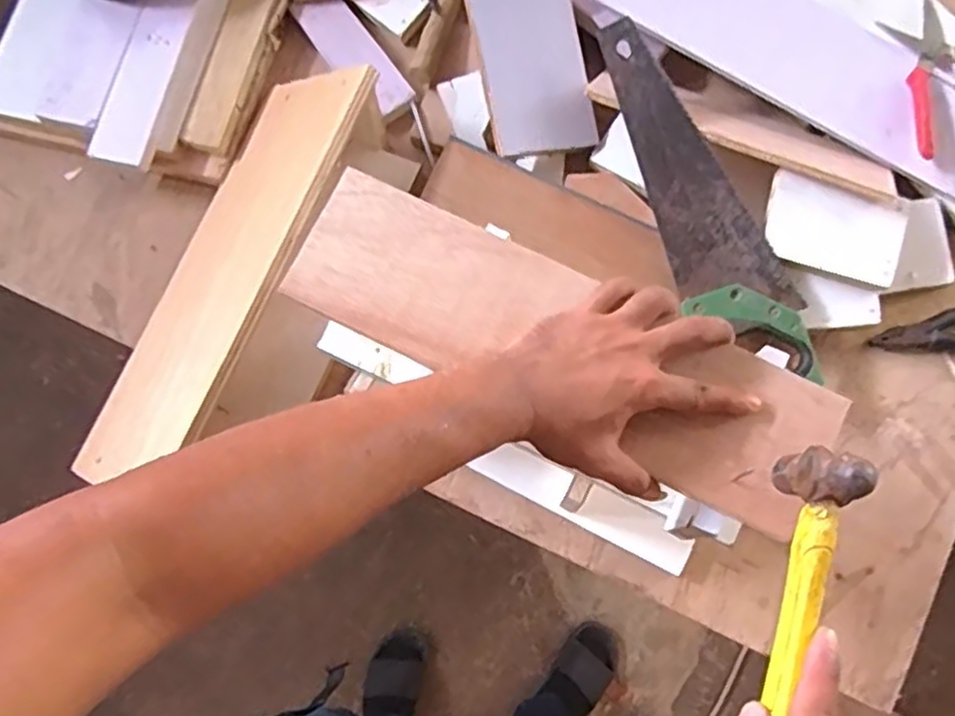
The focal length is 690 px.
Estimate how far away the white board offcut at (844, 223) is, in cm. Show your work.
Opposite edges: (766, 208), (902, 249)
True size: about 14.9 cm
Size in the image = sqrt((902 - 766)^2 + (249 - 208)^2) = 142 px
Distance from the camera = focal length * true size / size in the image = 690 * 14.9 / 142 = 72.4 cm
